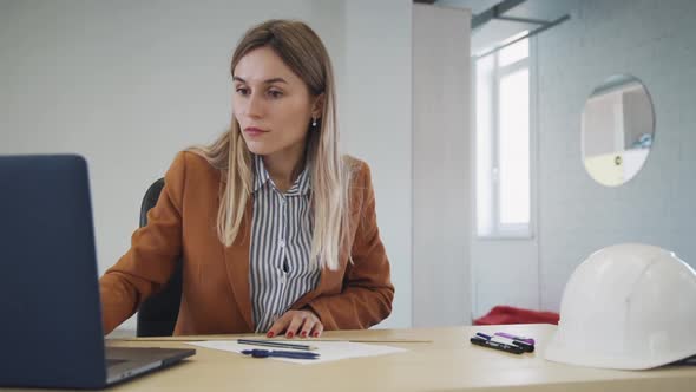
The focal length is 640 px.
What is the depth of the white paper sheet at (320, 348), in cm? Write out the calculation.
Endpoints: (199, 347), (406, 350)
True size ≈ 33.1 cm
Size in the image = √((406 − 199)² + (350 − 347)²) = 207 px
Distance = focal length × true size ÷ size in the image = 640 × 33.1 ÷ 207 = 102.3 cm
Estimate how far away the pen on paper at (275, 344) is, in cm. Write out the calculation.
Endpoints: (236, 340), (315, 347)
True size ≈ 13.0 cm
Size in the image = √((315 − 236)² + (347 − 340)²) = 79 px
Distance = focal length × true size ÷ size in the image = 640 × 13.0 ÷ 79 = 105.3 cm
